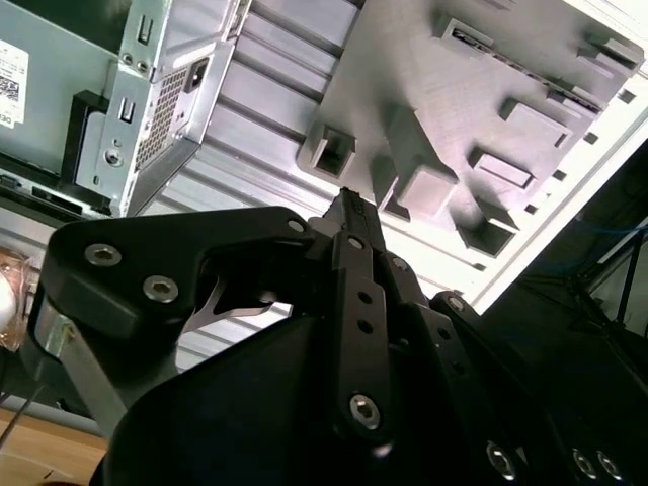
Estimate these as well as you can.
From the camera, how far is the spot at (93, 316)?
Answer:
~7.3 centimetres
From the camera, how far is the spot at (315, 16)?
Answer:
~31.1 centimetres
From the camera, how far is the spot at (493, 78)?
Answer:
~32.2 centimetres
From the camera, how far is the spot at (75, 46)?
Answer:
~18.5 centimetres
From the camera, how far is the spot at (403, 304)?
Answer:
~10.9 centimetres
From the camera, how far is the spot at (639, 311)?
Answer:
~131.8 centimetres
